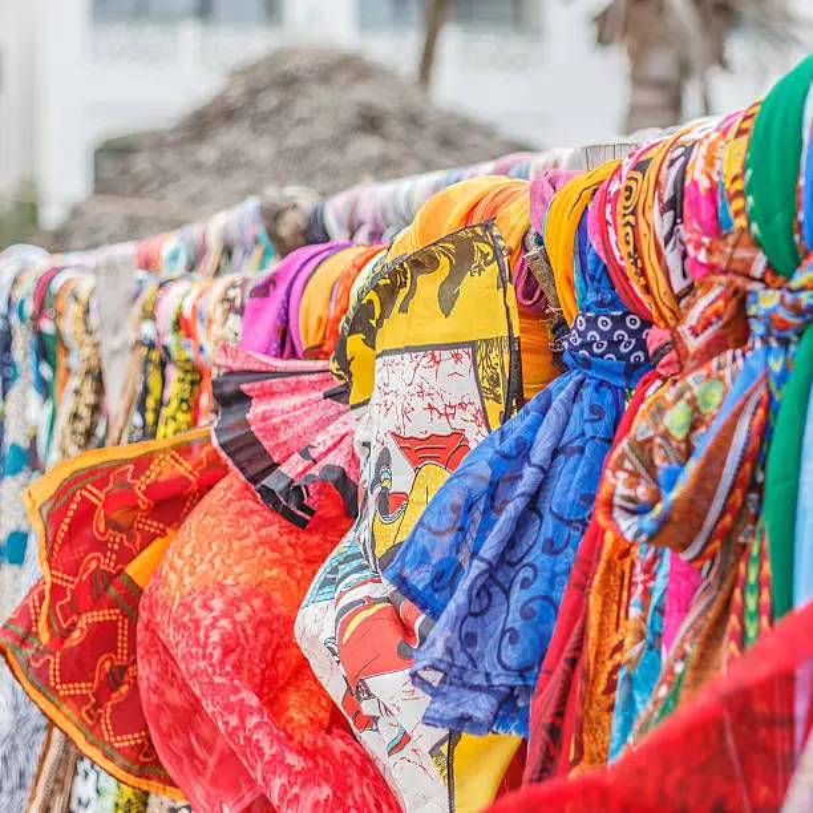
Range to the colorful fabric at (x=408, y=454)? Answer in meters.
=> 2.08
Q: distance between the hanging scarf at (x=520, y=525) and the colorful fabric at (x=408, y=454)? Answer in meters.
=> 0.23
